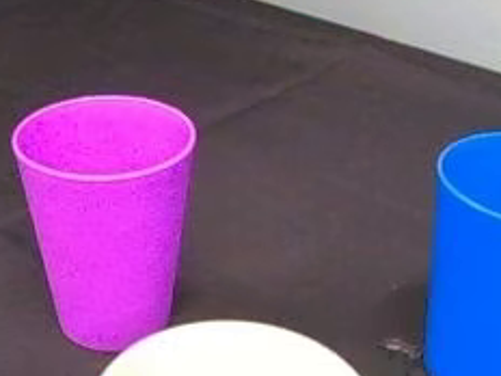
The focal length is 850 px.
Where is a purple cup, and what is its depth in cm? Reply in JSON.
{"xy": [106, 189], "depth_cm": 27.3}
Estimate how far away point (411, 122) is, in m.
0.483
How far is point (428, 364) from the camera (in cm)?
31.3
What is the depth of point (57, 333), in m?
0.337
